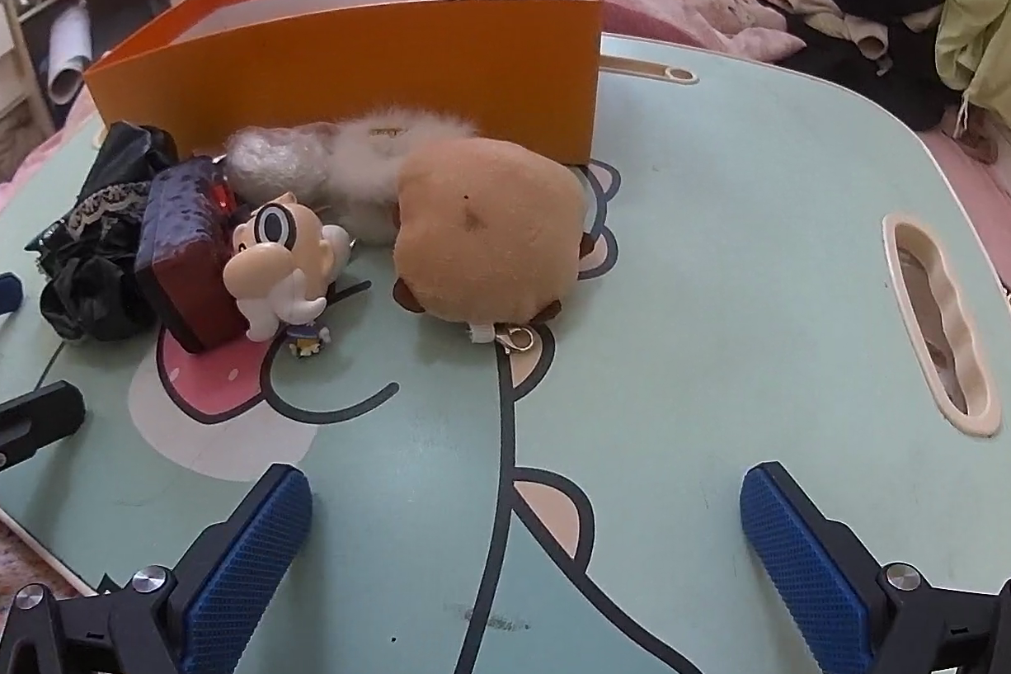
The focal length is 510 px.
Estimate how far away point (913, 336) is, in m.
0.15
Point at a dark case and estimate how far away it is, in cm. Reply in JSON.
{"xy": [185, 255], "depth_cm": 11.5}
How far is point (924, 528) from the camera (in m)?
0.11
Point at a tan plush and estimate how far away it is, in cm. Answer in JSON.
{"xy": [486, 231], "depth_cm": 12.7}
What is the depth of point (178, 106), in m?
0.17
